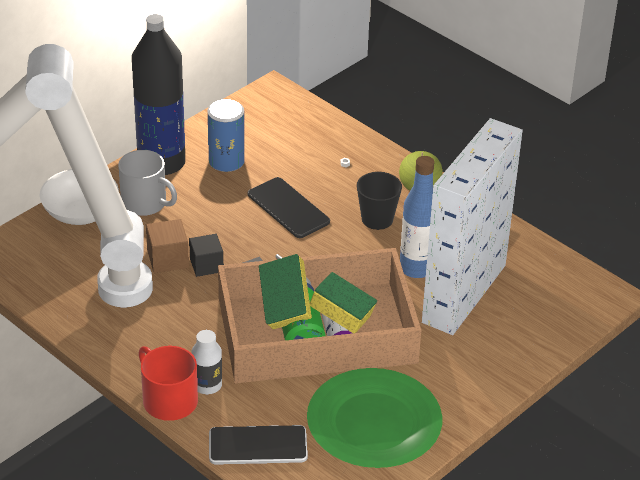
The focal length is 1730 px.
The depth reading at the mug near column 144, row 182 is 3.0 meters.
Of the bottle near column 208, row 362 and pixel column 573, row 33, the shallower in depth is the bottle near column 208, row 362.
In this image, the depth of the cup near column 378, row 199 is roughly 3.0 meters.
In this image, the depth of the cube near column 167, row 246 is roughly 2.9 meters.
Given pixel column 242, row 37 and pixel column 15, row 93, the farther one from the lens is pixel column 242, row 37.
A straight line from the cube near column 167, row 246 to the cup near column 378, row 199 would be 0.4 meters long.
